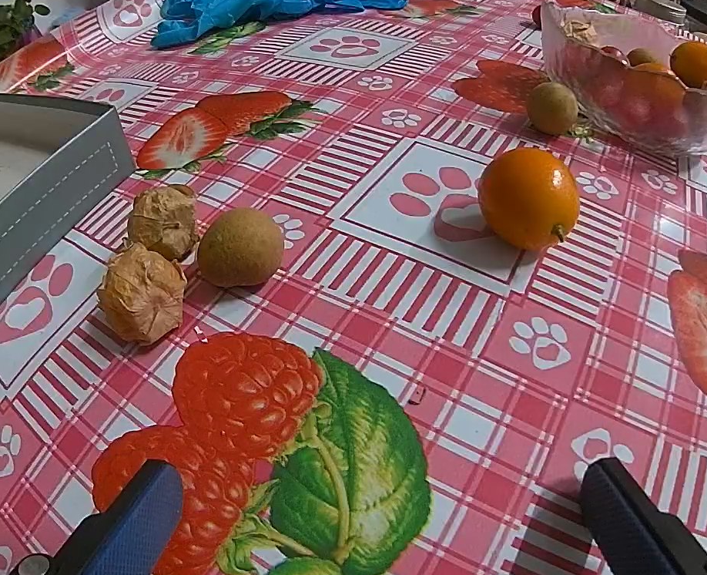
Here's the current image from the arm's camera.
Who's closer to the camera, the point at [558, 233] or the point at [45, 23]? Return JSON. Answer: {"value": "point at [558, 233]"}
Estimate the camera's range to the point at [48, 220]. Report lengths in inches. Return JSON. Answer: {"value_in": 6.6}
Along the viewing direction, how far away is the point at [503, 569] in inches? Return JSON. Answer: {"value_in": 3.6}
